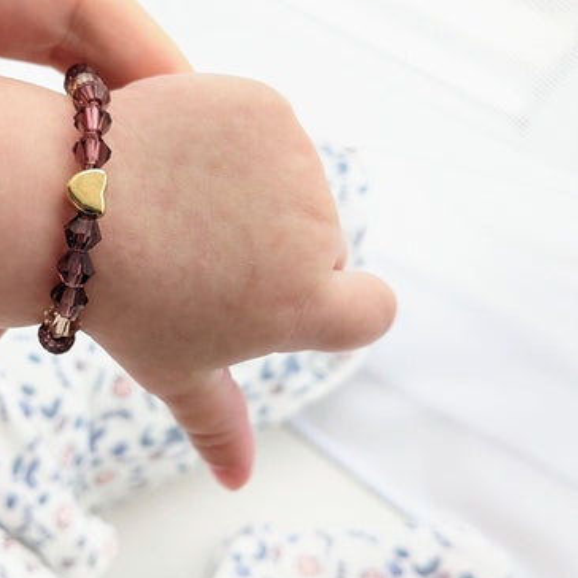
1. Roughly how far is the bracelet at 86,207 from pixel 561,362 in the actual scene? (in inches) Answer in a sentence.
Taking depth into account, the bracelet at 86,207 and pixel 561,362 are 6 in apart.
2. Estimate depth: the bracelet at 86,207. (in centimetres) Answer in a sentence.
Looking through the camera, the bracelet at 86,207 is about 21 cm away.
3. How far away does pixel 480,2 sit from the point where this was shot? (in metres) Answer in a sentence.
Relative to the camera, pixel 480,2 sits at a depth of 0.28 m.
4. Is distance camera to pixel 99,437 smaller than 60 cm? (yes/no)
Yes.
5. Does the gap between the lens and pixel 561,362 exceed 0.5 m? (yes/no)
No.
